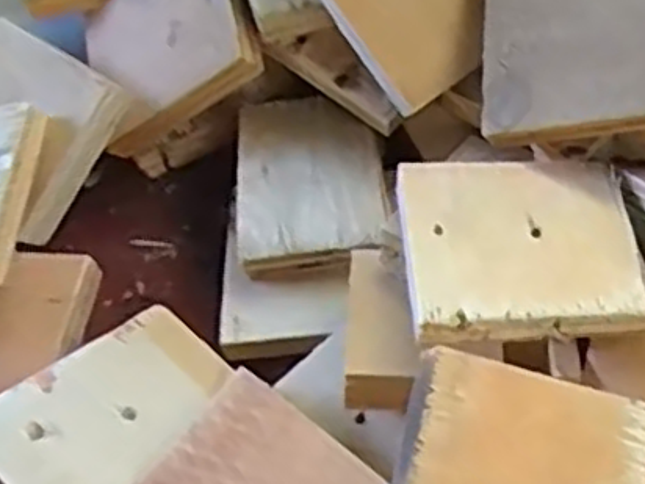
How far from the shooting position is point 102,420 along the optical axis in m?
0.397

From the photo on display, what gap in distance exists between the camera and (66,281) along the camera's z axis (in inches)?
17.94

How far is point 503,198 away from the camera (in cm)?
37.0

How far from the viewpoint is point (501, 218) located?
36.0 centimetres

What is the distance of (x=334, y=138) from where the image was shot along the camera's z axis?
454 millimetres

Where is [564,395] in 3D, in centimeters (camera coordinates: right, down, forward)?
(8.5, 5.4, 32.1)

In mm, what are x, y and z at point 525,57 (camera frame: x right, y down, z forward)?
(87, -79, 389)

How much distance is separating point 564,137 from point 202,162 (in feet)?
0.640

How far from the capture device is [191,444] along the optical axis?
14.79 inches

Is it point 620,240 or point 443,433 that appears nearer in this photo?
point 443,433

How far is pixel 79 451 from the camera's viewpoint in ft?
1.271

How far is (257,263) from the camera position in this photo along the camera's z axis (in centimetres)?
42.7

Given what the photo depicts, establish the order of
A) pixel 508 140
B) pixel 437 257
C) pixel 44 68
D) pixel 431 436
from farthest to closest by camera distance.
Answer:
pixel 44 68 → pixel 508 140 → pixel 437 257 → pixel 431 436

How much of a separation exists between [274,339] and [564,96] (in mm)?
163

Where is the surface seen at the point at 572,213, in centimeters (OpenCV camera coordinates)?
(10.0, -1.1, 36.2)

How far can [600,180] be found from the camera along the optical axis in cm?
37.5

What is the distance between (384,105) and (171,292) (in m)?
0.132

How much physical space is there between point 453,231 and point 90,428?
0.160 m

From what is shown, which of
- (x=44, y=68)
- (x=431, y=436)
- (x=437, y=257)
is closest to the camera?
(x=431, y=436)

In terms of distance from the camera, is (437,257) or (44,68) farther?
(44,68)

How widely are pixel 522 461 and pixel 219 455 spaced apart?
4.60 inches

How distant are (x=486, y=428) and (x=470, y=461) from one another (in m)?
0.012

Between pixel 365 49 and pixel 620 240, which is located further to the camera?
pixel 365 49
